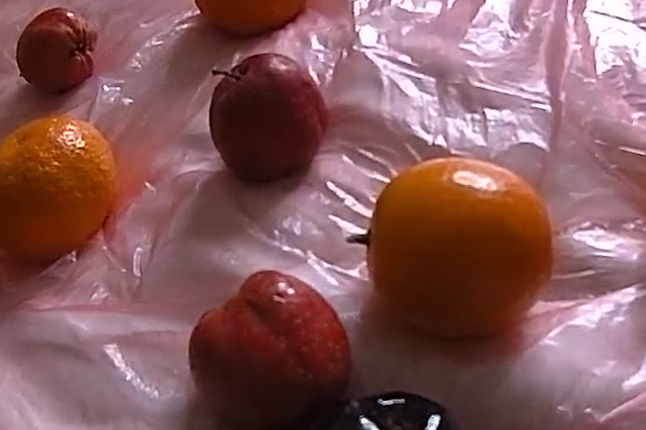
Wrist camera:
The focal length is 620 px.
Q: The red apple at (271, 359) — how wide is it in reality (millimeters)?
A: It measures about 30 mm.
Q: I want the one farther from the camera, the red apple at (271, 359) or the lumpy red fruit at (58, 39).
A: the lumpy red fruit
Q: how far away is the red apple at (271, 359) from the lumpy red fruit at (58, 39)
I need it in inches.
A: It's about 6.5 in.
